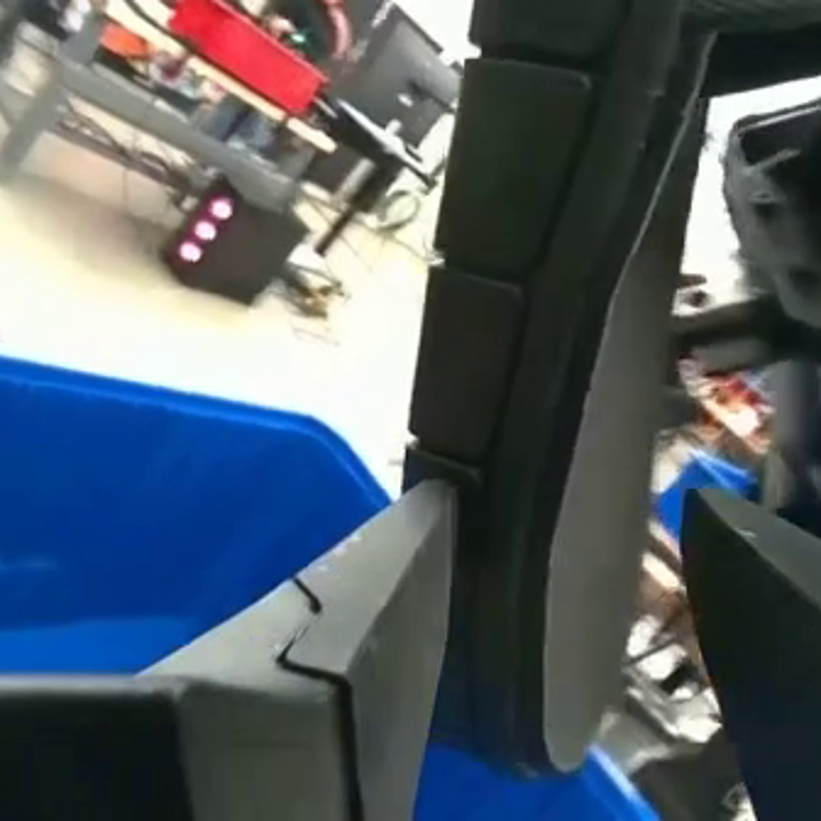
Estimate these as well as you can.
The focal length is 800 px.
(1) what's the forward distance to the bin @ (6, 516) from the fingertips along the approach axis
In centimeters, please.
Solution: Approximately 28.7cm.
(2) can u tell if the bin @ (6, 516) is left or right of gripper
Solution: Left.
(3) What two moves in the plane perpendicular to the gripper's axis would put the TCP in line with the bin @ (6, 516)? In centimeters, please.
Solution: 28.9cm to the left and 16.0cm down.
